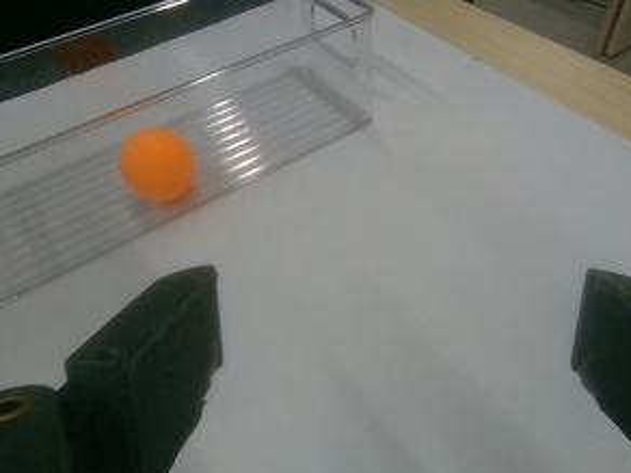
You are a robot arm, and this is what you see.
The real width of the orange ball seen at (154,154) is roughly 3.8 cm.
